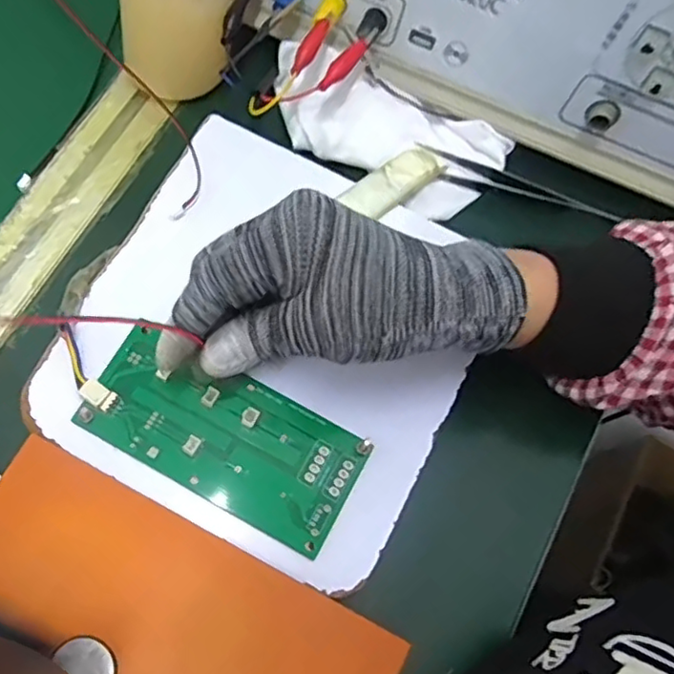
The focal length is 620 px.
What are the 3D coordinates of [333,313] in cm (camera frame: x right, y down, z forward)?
(-0.4, -0.8, 25.9)

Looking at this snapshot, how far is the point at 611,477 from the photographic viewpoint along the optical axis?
820 mm

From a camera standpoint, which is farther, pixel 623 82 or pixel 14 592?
pixel 623 82

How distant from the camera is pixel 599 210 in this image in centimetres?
40.8

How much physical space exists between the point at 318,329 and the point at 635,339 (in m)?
0.145

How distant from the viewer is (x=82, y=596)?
0.799ft

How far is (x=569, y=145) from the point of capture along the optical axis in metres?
0.409

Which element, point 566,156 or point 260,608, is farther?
point 566,156

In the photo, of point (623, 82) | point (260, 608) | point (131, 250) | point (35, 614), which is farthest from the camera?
point (623, 82)

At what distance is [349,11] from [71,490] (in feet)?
1.015

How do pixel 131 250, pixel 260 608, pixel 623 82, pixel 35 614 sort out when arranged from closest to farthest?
pixel 35 614 < pixel 260 608 < pixel 131 250 < pixel 623 82

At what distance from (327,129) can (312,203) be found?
15.2 cm

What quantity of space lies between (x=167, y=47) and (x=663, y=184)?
28.7cm

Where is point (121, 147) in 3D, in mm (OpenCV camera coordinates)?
(-132, -112, 382)

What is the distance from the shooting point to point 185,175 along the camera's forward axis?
35.6 cm

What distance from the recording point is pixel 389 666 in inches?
10.23

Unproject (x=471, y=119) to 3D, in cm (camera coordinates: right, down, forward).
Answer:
(7.1, -12.1, 41.2)

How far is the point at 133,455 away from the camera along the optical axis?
283mm

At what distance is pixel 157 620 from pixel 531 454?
23.1cm

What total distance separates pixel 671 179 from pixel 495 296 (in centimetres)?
18.1

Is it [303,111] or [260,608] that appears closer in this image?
[260,608]

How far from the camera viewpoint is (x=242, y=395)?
0.306 meters

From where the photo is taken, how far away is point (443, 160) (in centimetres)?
40.1
